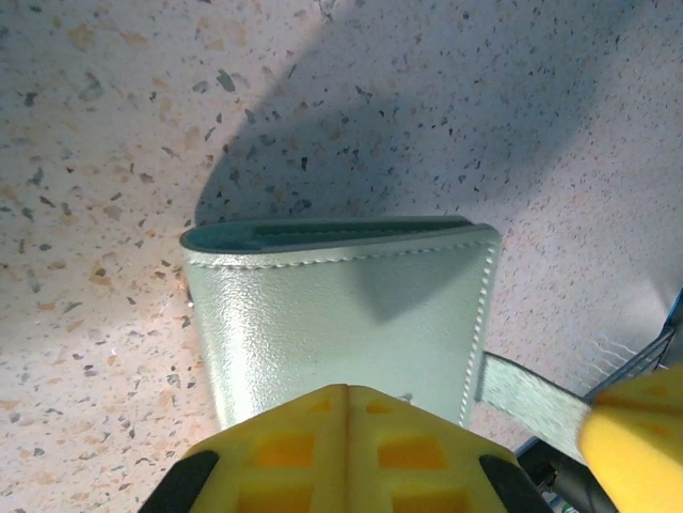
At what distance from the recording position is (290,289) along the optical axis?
0.091 meters

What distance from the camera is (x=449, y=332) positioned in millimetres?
108

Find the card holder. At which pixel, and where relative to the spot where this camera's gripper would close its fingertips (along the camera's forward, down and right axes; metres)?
(342, 311), offset (0.003, -0.021, -0.001)

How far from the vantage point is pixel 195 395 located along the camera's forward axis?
0.121m

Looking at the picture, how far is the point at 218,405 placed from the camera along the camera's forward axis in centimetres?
10.8

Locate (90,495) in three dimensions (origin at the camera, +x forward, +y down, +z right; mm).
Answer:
(112, 65, -69)

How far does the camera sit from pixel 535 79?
0.162 meters

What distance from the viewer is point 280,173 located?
0.362 ft

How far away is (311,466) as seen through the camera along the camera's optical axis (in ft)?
0.199

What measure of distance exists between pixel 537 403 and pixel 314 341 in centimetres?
7.1

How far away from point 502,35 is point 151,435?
0.554ft

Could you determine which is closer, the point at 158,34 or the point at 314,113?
the point at 158,34

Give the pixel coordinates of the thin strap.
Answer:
(528, 387)

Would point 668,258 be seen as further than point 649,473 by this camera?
Yes

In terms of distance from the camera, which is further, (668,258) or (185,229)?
(668,258)

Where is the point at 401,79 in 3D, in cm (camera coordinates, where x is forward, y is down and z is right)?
(12.3, -5.2, 1.8)

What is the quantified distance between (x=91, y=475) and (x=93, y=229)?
0.227ft

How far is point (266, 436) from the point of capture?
0.069 metres
